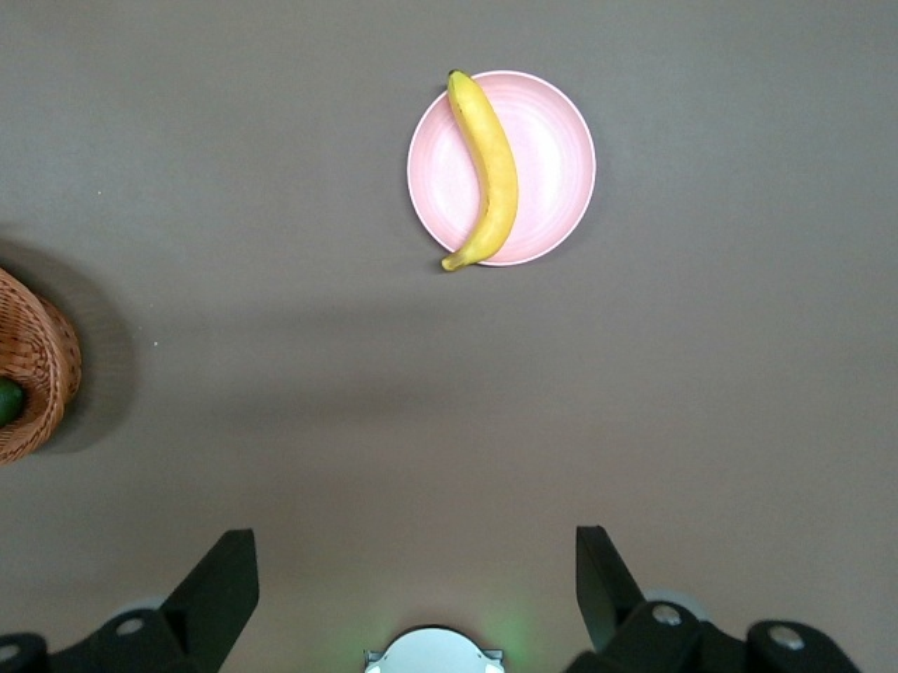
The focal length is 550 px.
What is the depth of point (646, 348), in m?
0.63
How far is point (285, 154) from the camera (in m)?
0.59
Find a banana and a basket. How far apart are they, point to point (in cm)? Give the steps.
Banana: at (472, 111), depth ≈ 53.3 cm
Basket: at (38, 342), depth ≈ 61.6 cm
Gap across the image ≈ 54.4 cm
Depth gap = 61.6 - 53.3 = 8.3 cm
Straight-line distance = √(gap across the image² + depth gap²) = √(54.4² + 8.3²) = 55.0 cm
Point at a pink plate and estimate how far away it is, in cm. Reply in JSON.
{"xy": [547, 132], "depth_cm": 57.2}
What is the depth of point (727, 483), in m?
0.67
